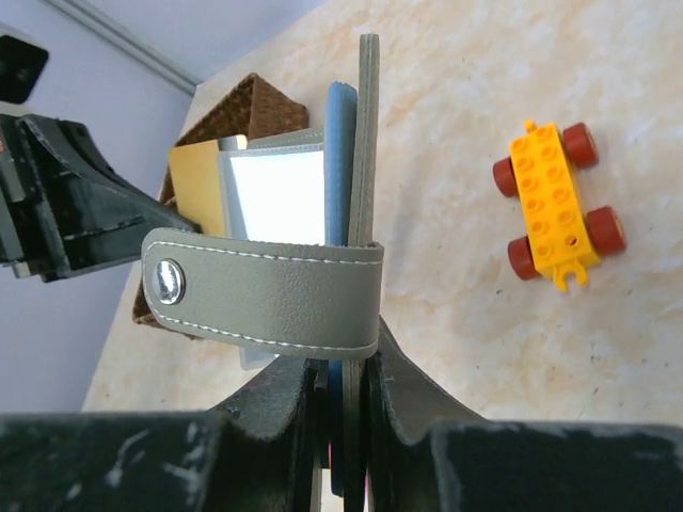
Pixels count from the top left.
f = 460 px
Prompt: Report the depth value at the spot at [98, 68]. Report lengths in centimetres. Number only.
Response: 84.3

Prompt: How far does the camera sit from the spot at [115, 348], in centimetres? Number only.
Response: 72.8

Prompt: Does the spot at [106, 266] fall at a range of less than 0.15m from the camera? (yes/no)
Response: No.

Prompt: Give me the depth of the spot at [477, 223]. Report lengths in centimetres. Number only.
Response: 33.7

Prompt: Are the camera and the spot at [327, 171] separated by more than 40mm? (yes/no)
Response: Yes.

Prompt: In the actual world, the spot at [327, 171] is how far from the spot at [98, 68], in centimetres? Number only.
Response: 92.1

